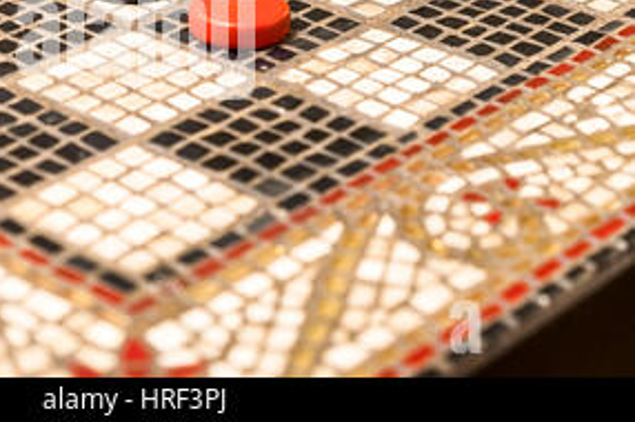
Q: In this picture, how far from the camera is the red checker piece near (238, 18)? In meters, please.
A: 0.719 m from the camera.
